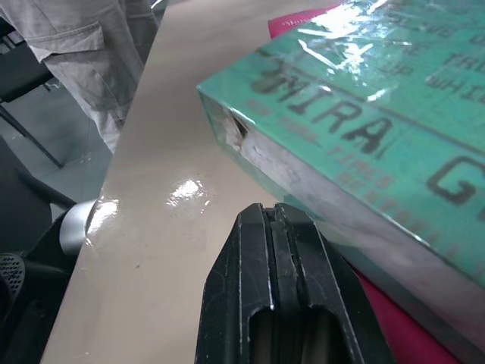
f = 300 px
### Give me the direct distance from the person at pixel (84,45) to point (375,258).
Approximately 74 cm

### Could you check which is nearer to the camera, the person at pixel (84,45) or point (435,265)?
Point (435,265)

### Report the point-to-point distance between point (435,265) and point (385,271).
Approximately 2 cm

### is point (385,271) closer than 4.3 cm to the camera
No

### Which of point (428,352) and point (438,22) is at the front, depth-wise?
Point (428,352)

### camera to point (45,60) distance pls
Approximately 66 cm

